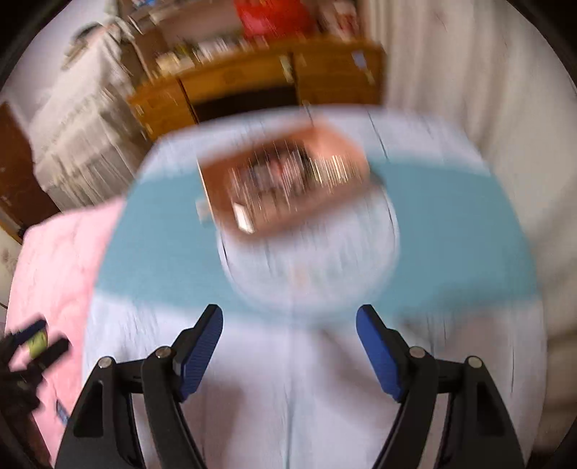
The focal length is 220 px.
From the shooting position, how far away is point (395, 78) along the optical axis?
0.512 metres

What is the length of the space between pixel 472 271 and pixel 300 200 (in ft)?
0.689

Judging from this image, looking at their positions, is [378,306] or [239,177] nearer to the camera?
[378,306]

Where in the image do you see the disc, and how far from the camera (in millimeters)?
(313,260), 220 millimeters

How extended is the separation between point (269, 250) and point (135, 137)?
1255 mm

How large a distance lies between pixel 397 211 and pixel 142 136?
4.439 feet

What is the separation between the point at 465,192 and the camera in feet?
0.763

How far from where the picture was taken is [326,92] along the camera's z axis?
0.736 meters

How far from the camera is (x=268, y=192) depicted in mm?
261

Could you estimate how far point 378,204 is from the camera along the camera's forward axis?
0.241m

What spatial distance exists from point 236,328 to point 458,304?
22.5 centimetres

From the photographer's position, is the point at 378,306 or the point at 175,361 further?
the point at 378,306

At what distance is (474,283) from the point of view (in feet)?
0.581

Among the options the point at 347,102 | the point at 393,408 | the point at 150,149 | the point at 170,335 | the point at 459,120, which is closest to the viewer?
the point at 393,408

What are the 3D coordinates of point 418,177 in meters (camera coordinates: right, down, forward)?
(0.177, -0.097, 0.254)

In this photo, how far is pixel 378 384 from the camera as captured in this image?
15.5 cm

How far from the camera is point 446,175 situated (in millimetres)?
251

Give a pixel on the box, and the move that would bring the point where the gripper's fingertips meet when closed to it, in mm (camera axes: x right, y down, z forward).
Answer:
(284, 184), offset (-7, -117, 138)

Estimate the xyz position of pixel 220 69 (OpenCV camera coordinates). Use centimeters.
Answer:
(-28.4, -73.1, 65.0)
